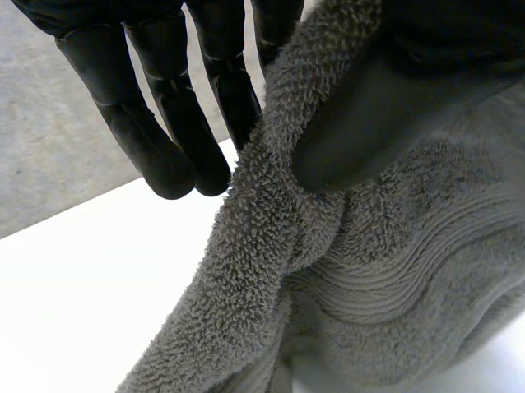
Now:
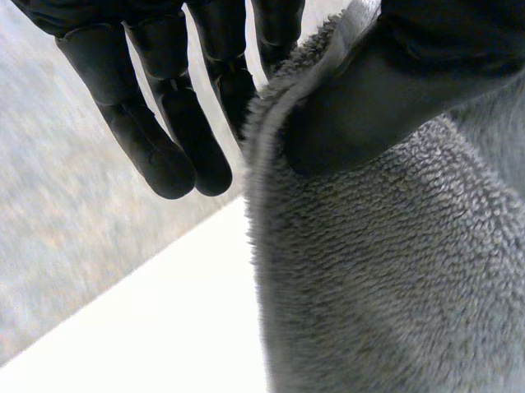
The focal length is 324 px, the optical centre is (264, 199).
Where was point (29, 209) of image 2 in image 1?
out of view
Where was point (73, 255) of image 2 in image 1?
out of view
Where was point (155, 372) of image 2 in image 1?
[28, 327]
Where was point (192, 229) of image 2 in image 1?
[109, 190]
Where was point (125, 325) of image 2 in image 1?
[7, 278]
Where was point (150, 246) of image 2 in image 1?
[57, 200]
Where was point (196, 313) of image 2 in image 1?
[89, 273]
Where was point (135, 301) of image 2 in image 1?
[26, 254]
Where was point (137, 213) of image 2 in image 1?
[47, 162]
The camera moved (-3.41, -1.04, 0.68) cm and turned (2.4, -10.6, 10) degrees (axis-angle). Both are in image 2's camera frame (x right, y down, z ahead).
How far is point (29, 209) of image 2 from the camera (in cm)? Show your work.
Match in image 1: out of view, so can't triangulate
Estimated depth: about 57.1 cm
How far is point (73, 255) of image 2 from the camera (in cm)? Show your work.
Match in image 1: out of view, so can't triangulate
Estimated depth: about 61.5 cm
